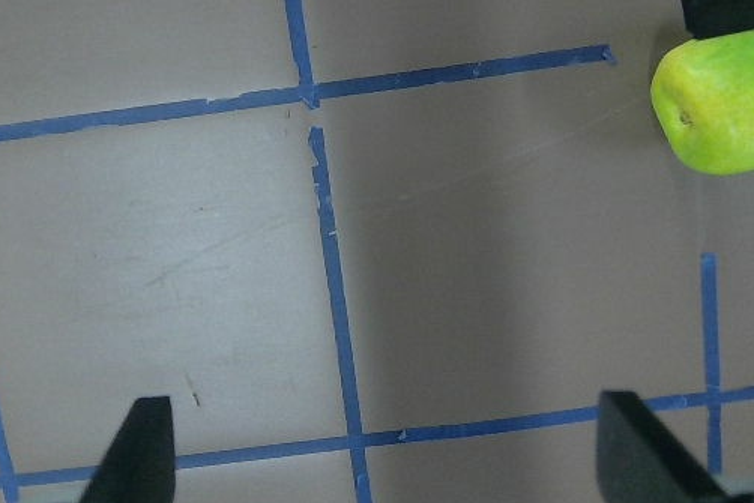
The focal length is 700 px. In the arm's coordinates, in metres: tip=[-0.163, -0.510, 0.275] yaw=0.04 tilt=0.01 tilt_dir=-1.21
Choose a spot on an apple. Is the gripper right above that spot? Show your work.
Apple: at (724, 92)
Where the gripper would land: (347, 192)
Error right in the image ≈ 0.200 m
Error up in the image ≈ 0.060 m
Image right, in the arm's axes = (cos(yaw), sin(yaw)) = (cos(0.04), sin(0.04)) = (0.999, 0.040)
Image up, in the arm's axes = (-sin(yaw), cos(yaw)) = (-0.040, 0.999)
Move = error right × image right + error up × image up = 0.200 × (0.999, 0.040) + 0.060 × (-0.040, 0.999) = (0.197, 0.068) m
Goal = tip + move = (-0.163, -0.510) + (0.197, 0.068) = (0.034, -0.442) m
Length of the move = √(0.197² + 0.068²) = 0.208 m
Lined up (within 0.02 m)? 0.208 ≥ 0.02, so no
